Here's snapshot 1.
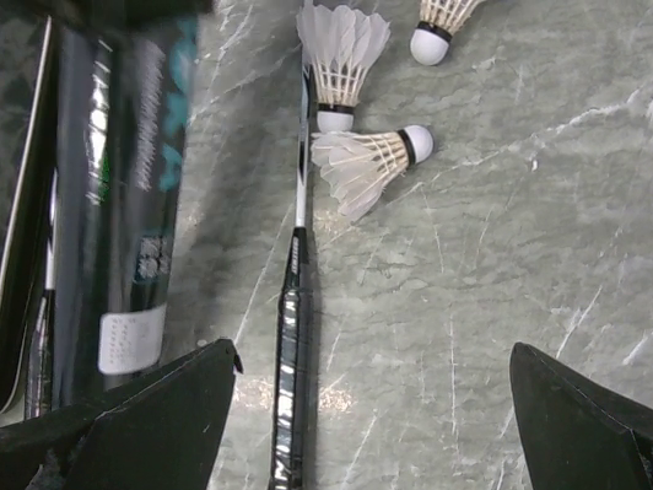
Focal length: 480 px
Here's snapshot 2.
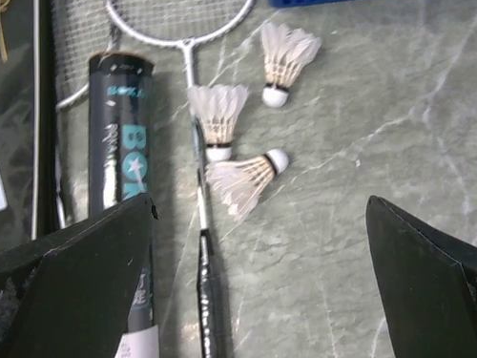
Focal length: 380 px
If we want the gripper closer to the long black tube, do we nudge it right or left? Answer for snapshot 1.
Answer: Left.
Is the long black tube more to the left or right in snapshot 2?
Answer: Left.
